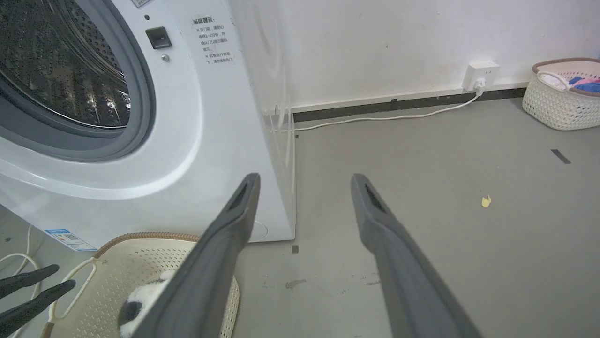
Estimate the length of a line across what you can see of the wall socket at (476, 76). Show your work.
Actual span ≈ 10.5 cm
Endpoints: (465, 77), (497, 75)
Span in the image = sqrt((497 - 465)^2 + (77 - 75)^2) = 32 px
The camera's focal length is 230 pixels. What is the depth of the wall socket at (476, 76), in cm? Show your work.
Distance from the camera = focal length * actual span / span in the image = 230 * 10.5 / 32 = 75.5 cm
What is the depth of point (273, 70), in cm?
44.9
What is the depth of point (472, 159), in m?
0.679
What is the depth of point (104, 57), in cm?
52.7
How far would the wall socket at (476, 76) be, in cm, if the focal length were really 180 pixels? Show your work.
Distance from the camera = focal length * actual span / span in the image = 180 * 10.5 / 32 = 59.1 cm
